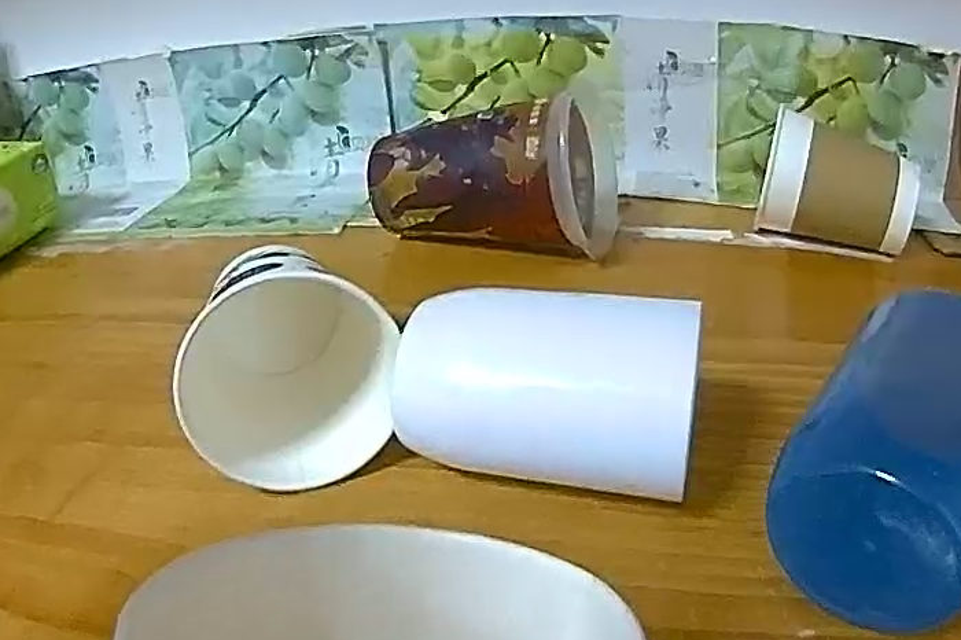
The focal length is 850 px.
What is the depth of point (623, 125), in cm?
47.6
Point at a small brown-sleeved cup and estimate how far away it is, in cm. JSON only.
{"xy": [842, 201], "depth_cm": 36.3}
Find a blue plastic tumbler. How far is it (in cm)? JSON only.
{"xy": [904, 462], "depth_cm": 17.0}
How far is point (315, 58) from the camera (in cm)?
50.0
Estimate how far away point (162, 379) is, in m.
0.34
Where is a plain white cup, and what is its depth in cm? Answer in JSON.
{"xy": [553, 386], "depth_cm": 22.8}
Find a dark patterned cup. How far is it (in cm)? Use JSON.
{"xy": [492, 173], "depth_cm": 37.2}
